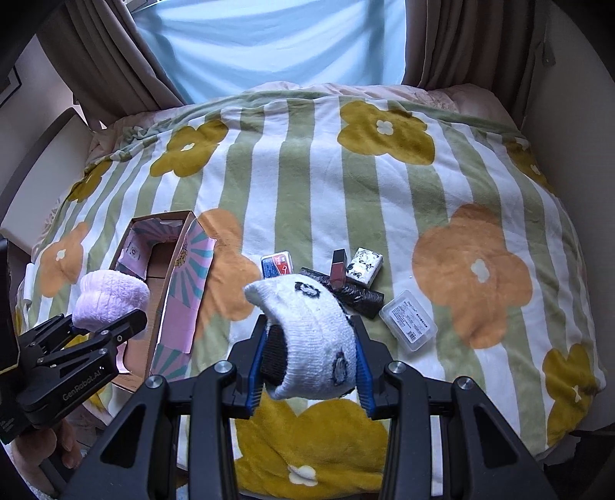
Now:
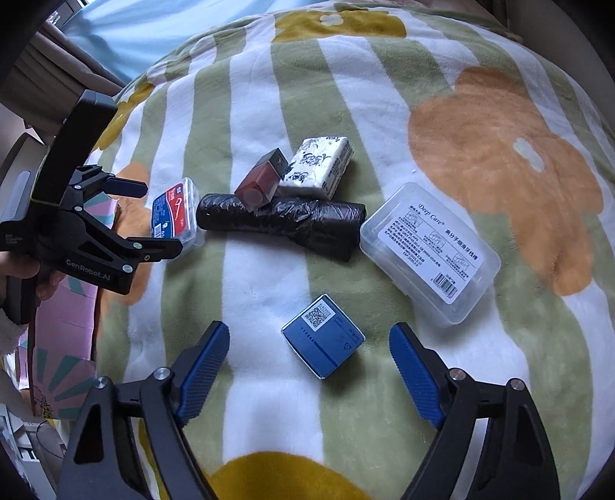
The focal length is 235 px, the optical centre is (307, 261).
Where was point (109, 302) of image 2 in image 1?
[211, 316]
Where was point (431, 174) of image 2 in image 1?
[419, 280]
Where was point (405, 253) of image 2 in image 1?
[398, 321]
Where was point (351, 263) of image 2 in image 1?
[374, 320]
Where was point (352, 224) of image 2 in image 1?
[378, 304]
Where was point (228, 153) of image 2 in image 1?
[309, 237]
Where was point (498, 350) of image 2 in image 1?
[432, 366]
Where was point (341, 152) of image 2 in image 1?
[378, 264]
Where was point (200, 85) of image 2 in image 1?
[283, 164]
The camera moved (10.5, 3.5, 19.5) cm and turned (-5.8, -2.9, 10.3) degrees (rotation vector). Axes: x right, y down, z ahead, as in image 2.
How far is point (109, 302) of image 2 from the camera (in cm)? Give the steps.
In image 1: (211, 316)
Lens distortion: too large to triangulate
Depth by eye ≈ 20.9 cm
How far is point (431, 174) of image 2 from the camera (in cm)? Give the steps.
In image 1: (419, 280)
Lens distortion: too large to triangulate
Depth by eye ≈ 17.6 cm
